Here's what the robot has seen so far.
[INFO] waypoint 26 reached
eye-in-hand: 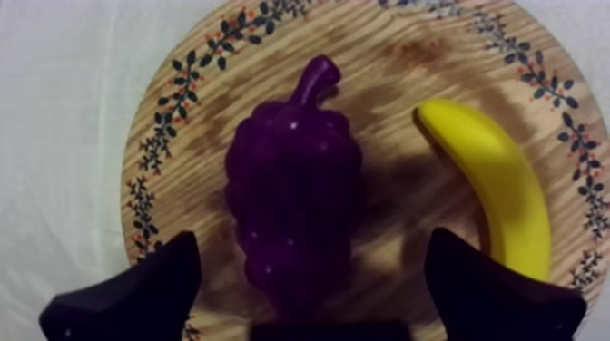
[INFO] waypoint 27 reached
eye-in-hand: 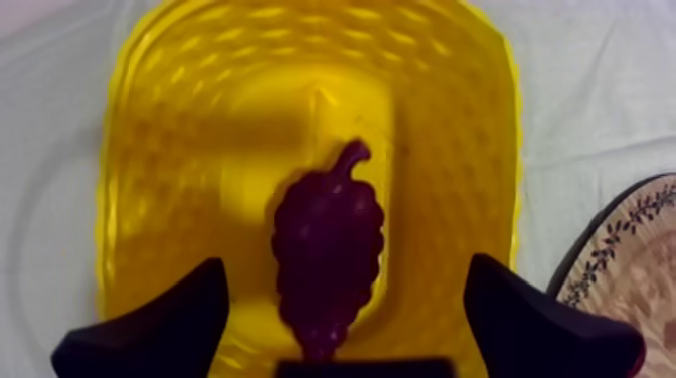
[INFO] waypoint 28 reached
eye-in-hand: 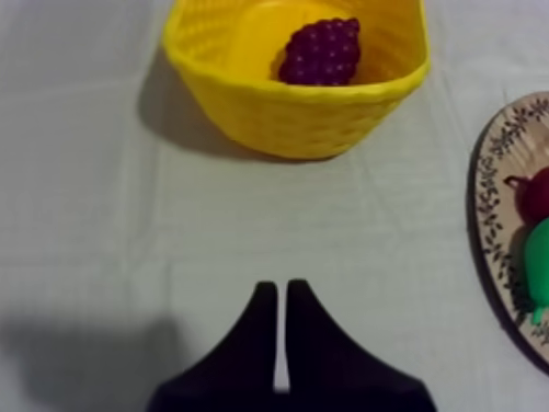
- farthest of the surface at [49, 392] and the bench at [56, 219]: bench at [56, 219]
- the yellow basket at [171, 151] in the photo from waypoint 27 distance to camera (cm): 21.6
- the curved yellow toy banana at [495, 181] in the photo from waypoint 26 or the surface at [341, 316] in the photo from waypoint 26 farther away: surface at [341, 316] in the photo from waypoint 26
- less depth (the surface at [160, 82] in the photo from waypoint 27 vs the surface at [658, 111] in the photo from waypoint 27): surface at [160, 82] in the photo from waypoint 27
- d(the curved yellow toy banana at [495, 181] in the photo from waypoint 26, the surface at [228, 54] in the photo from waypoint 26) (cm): 16.0
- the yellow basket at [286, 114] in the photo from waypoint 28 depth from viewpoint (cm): 28.4
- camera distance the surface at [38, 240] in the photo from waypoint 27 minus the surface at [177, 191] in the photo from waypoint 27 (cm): 4.8
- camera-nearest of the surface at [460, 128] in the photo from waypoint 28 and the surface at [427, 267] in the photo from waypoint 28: surface at [427, 267] in the photo from waypoint 28
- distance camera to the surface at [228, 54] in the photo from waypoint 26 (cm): 19.4
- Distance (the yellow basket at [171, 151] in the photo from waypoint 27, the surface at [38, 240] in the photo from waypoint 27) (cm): 19.2
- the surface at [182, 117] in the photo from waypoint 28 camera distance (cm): 38.6
